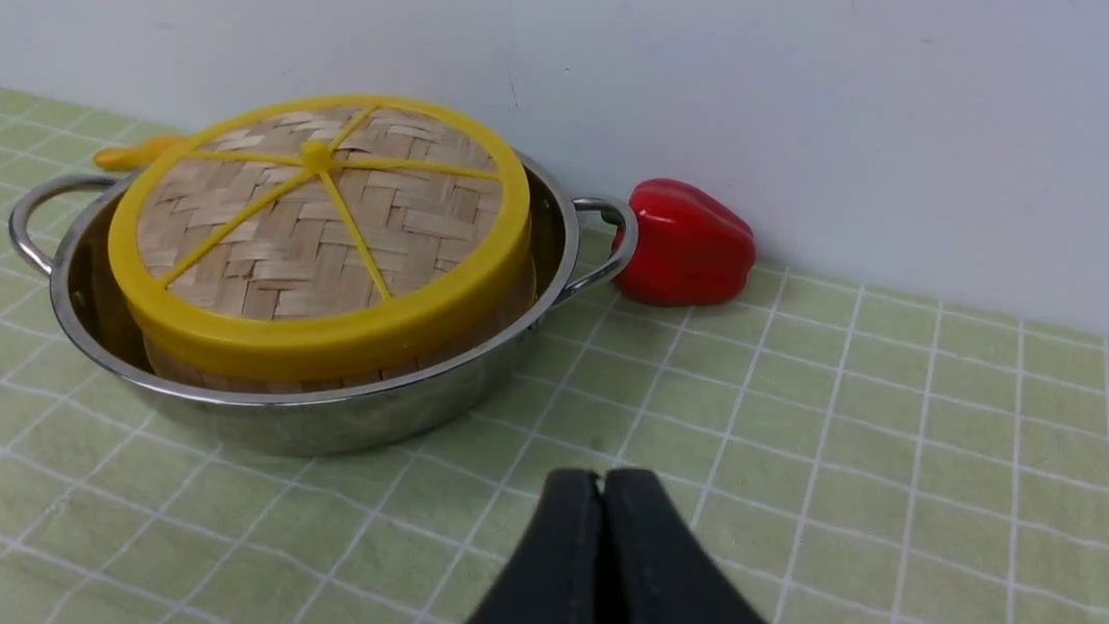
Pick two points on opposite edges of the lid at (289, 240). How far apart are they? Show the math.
Physical size ≈ 21.4 cm
Edge pixels: (111, 260), (528, 215)
Size in pixels = √((528 − 111)² + (260 − 215)²) = 419 px
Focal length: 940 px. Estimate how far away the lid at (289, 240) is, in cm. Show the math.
Depth = focal length × physical size ÷ size in pixels = 940 × 21.4 ÷ 419 = 48.0 cm
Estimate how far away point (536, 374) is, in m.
0.543
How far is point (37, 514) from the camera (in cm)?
45.3
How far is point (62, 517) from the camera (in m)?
0.452
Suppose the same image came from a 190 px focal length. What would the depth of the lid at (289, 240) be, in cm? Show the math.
Depth = focal length × physical size ÷ size in pixels = 190 × 21.4 ÷ 419 = 9.7 cm
